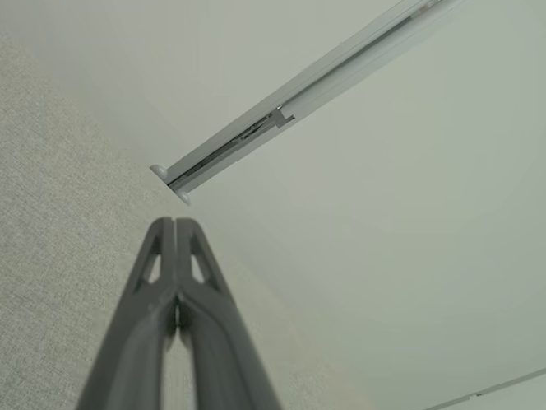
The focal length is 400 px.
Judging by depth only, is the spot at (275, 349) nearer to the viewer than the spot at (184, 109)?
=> Yep
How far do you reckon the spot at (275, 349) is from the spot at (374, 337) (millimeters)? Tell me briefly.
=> The straight-line distance between the spot at (275, 349) and the spot at (374, 337) is 752 mm.
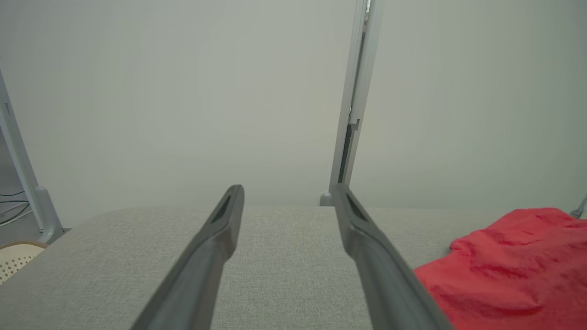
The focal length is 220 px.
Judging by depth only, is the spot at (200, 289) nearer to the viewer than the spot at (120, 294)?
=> Yep
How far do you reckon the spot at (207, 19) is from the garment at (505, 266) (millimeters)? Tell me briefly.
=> The straight-line distance between the spot at (207, 19) and the garment at (505, 266) is 781 mm.
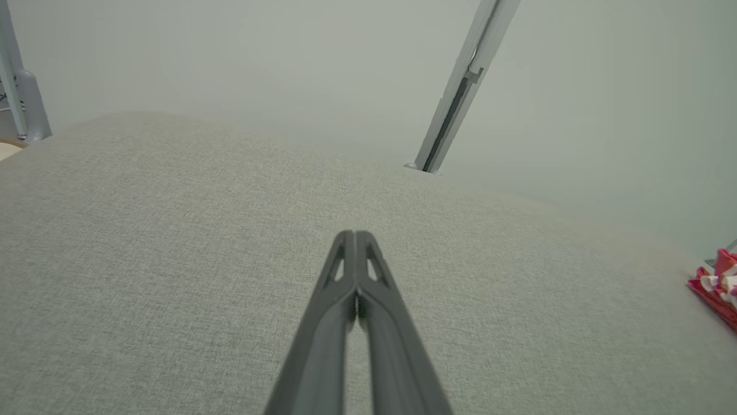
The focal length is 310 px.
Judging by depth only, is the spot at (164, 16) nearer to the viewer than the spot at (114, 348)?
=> Nope
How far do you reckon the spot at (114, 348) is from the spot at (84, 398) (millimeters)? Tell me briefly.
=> The straight-line distance between the spot at (114, 348) and the spot at (84, 398) is 28 mm.
